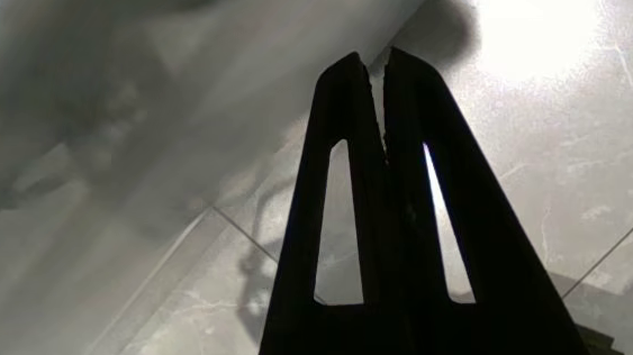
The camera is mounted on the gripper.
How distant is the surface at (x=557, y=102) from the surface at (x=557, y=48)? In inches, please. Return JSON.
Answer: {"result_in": 2.6}
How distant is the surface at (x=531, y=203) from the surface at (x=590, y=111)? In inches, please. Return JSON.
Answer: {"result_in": 5.3}
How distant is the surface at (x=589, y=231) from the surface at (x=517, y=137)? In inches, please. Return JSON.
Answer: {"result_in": 5.7}
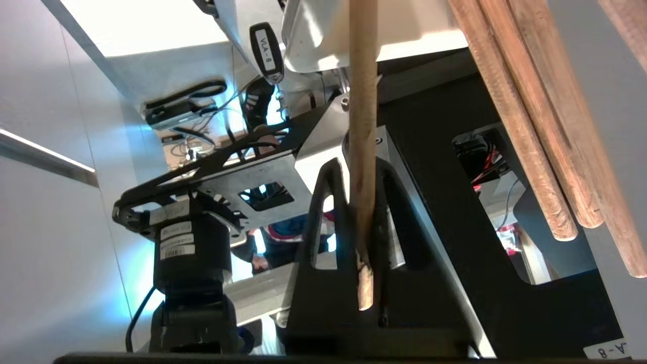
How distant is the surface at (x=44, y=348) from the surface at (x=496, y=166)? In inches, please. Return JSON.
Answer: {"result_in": 21.7}
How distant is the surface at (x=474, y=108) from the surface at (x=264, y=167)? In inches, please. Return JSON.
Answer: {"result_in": 8.2}
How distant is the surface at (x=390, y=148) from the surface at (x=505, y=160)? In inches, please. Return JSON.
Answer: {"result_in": 6.6}
